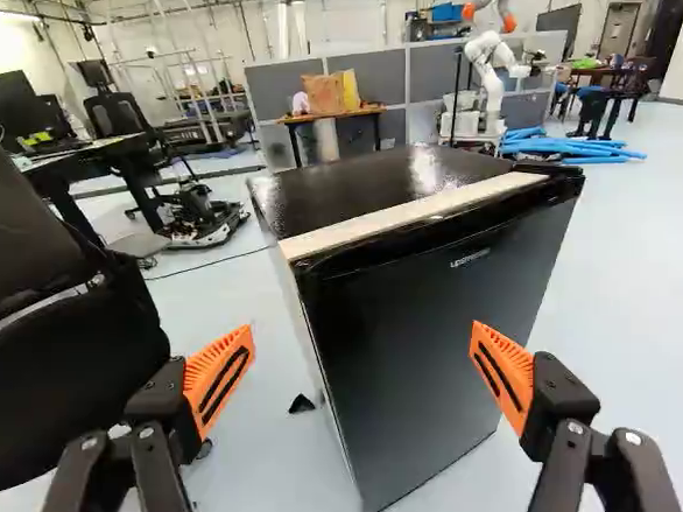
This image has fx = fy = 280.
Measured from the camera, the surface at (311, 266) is 28.8 centimetres away.
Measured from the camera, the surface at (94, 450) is 10.1 centimetres away.
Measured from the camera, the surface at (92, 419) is 60.7 centimetres away.
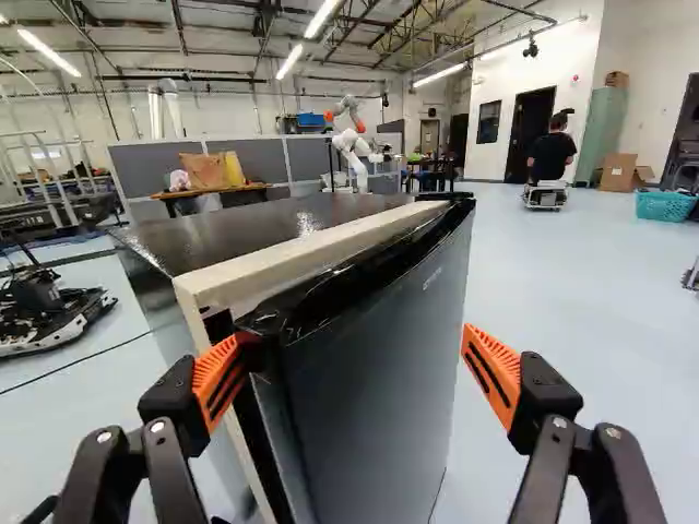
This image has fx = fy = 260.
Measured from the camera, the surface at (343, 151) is 264.8 centimetres away.
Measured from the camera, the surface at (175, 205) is 251.9 centimetres away.
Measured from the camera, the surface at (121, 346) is 147.5 centimetres away.
